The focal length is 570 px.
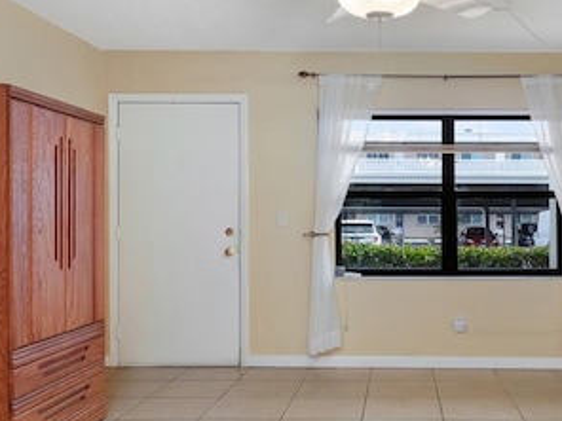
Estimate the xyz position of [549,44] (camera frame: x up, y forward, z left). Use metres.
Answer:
(1.22, 3.87, -1.94)

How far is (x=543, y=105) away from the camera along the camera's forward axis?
4007mm

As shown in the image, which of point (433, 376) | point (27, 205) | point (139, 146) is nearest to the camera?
point (27, 205)

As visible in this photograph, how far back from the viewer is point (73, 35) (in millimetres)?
4448

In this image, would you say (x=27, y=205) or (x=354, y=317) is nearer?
(x=27, y=205)

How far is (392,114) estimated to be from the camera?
437 centimetres

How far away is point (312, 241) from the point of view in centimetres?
441

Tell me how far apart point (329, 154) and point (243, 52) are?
104cm

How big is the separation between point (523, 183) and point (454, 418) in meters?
1.99

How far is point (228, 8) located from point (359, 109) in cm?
120

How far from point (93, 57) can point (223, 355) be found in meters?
2.43

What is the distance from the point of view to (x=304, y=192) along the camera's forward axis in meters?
4.45

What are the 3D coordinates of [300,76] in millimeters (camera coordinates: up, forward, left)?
(1016, 4449, -178)

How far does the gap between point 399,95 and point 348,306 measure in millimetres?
1666

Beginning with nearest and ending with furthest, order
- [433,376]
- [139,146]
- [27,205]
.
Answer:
[27,205]
[433,376]
[139,146]

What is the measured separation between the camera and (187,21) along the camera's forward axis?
3980mm

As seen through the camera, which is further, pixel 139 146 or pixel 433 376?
pixel 139 146

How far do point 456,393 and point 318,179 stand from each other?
185 centimetres

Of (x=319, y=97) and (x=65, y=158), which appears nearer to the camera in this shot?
(x=65, y=158)

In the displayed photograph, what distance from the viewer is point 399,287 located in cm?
432

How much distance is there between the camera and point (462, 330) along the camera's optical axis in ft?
13.7

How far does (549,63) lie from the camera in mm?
4045

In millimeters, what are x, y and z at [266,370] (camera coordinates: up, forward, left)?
(-1209, 4427, 78)
